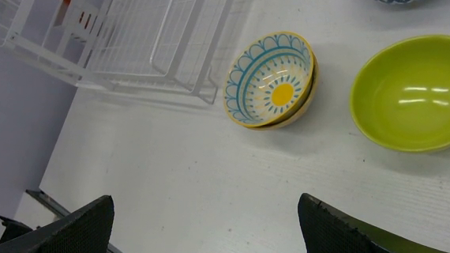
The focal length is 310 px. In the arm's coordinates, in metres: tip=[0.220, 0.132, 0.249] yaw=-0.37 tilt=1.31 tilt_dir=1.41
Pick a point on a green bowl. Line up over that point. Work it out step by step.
Green bowl: at (403, 90)
Where the gripper would land: (347, 235)
Offset right in the picture ≈ 0.081 m
Offset up in the picture ≈ 0.134 m
Picture right, in the arm's axes = (cos(yaw), sin(yaw)) = (cos(-0.37), sin(-0.37)) = (0.932, -0.362)
Picture up, in the arm's axes = (-sin(yaw), cos(yaw)) = (0.362, 0.932)
Move = offset right × picture right + offset up × picture up = 0.081 × (0.932, -0.362) + 0.134 × (0.362, 0.932) = (0.124, 0.096) m
New position = tip + move = (0.220, 0.132) + (0.124, 0.096) = (0.344, 0.228) m
Length of the move = √(0.124² + 0.096²) = 0.157 m
Lined up to begin with (within 0.02 m)? 0.157 ≥ 0.02, so no
